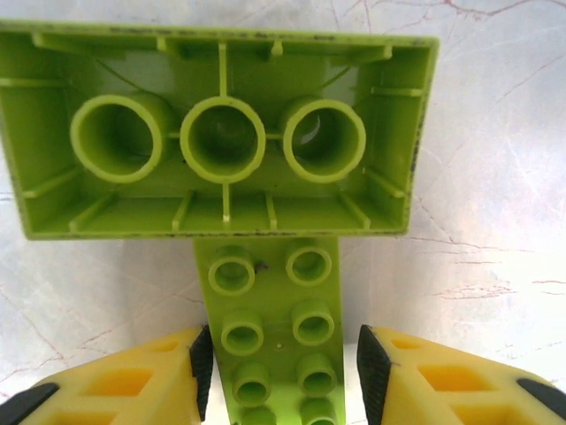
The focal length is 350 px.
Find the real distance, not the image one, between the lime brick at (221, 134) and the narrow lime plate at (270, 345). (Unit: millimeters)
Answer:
Close to 52mm.
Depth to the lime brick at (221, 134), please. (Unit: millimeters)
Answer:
Approximately 69mm.
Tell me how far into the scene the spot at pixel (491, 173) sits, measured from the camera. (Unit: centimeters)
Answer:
Roughly 8cm.
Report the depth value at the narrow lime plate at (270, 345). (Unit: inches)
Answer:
3in from the camera.
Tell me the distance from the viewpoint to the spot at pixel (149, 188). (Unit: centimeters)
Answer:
Looks like 7cm.
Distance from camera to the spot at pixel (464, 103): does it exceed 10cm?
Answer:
no
